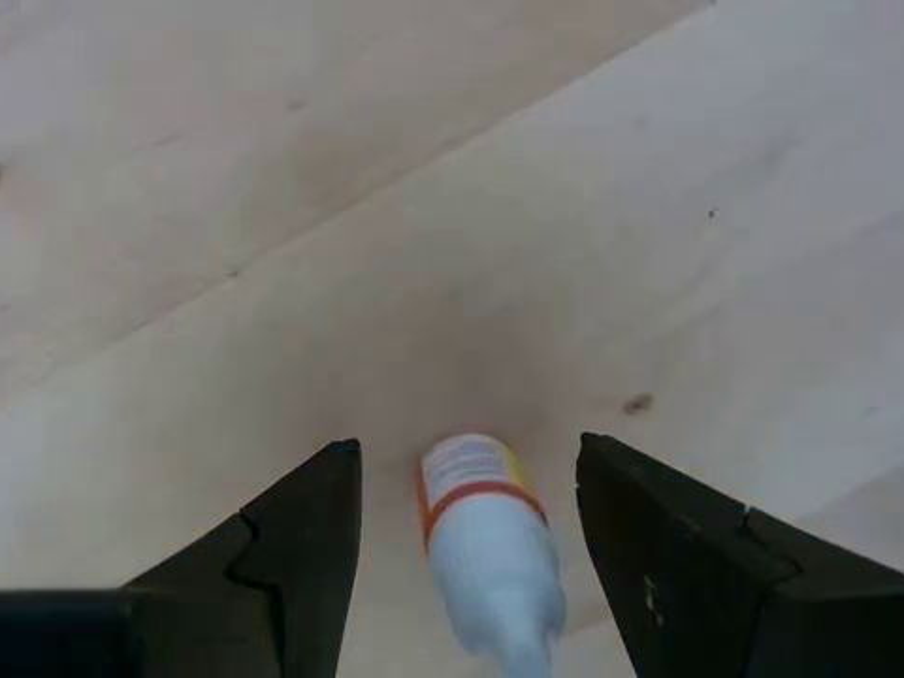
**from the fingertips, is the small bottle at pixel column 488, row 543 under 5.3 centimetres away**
Yes.

